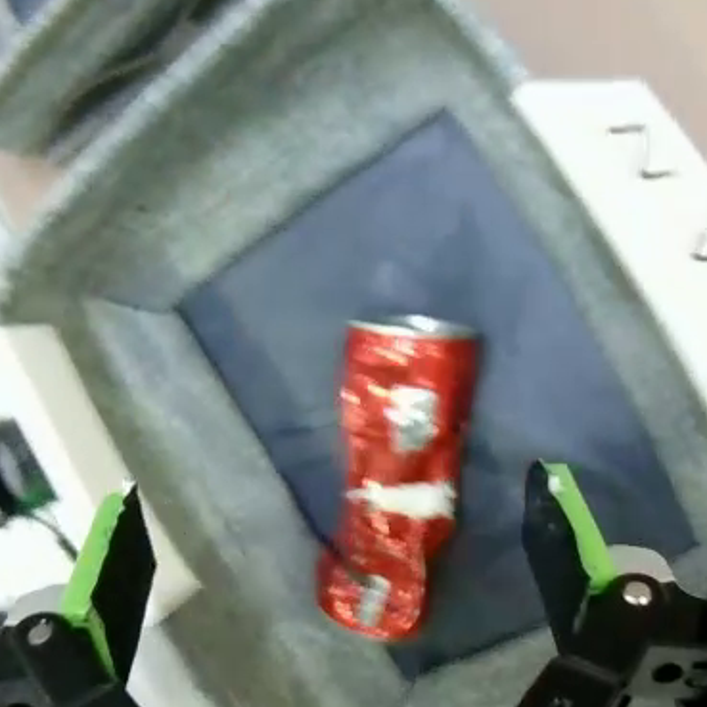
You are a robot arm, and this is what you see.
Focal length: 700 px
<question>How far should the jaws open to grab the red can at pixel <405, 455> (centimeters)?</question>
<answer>4.6cm</answer>
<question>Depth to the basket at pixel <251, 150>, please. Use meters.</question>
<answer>0.288m</answer>
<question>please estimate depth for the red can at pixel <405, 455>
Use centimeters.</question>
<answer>26.1cm</answer>
